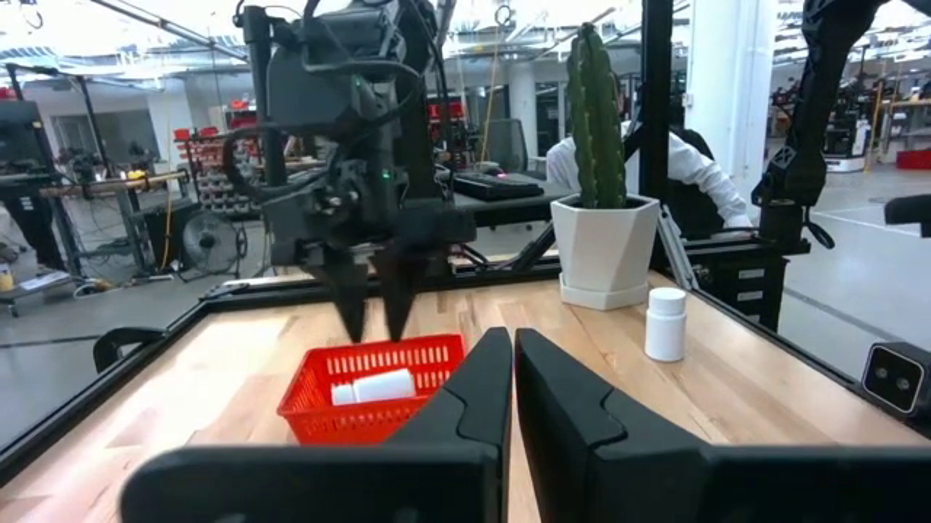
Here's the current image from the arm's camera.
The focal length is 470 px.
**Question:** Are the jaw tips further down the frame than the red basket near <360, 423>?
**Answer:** No.

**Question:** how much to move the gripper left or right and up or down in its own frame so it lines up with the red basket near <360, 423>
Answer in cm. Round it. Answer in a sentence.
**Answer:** The in-plane displacement from the gripper axis to the red basket near <360, 423> amounts to 9 centimetres left and 18 centimetres down.

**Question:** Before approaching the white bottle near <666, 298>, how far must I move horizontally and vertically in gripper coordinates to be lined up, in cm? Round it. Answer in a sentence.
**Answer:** The sideways and vertical offset from the gripper's axis to the white bottle near <666, 298> is 19 centimetres right and 14 centimetres down.

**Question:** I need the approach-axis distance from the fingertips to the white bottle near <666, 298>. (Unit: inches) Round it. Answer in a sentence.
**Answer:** Along the tool axis, the white bottle near <666, 298> sits beyond the tool tip by 14 inches.

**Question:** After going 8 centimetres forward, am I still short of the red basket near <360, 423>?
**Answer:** Yes

